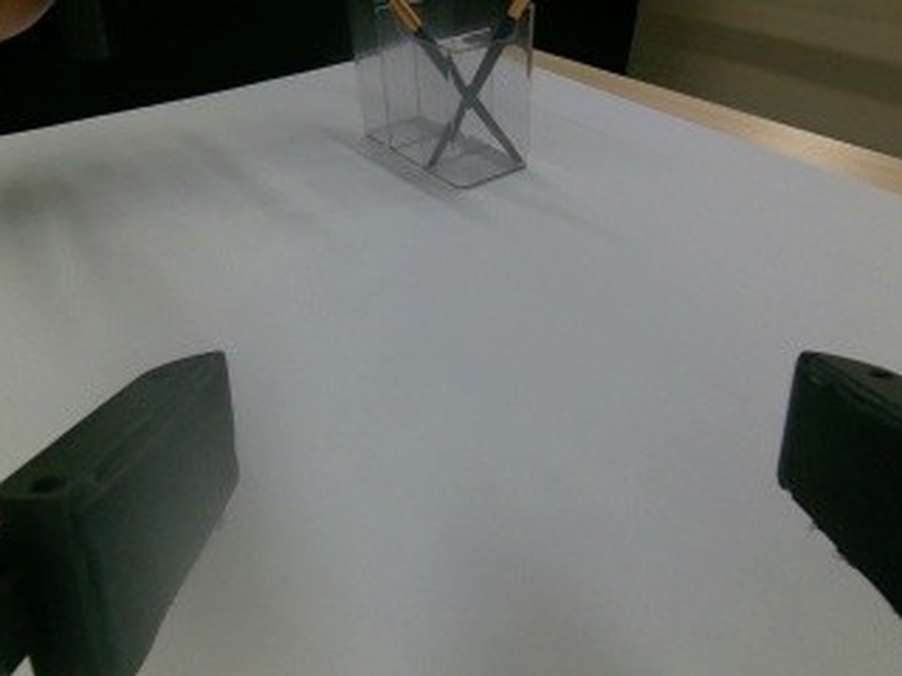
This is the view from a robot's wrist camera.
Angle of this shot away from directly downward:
51 degrees
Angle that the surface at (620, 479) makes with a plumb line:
90 degrees
